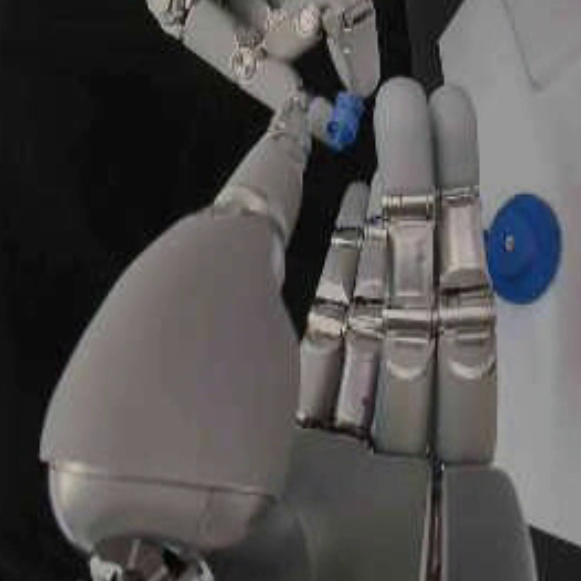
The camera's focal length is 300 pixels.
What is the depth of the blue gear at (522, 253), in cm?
16.4
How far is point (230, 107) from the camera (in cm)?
66.5
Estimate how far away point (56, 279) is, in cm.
58.9
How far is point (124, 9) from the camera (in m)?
0.709
